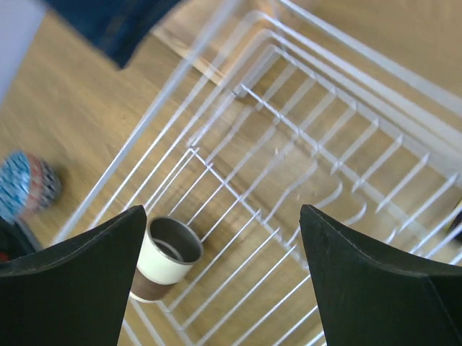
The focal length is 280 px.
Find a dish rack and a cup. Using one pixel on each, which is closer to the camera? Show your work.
Dish rack: at (227, 156), depth ≈ 39.6 cm
Cup: at (172, 248), depth ≈ 35.1 cm
Depths: 35.1 < 39.6
Answer: cup
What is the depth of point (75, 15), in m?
0.23
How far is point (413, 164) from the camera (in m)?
0.32
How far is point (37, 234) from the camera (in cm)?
50.5
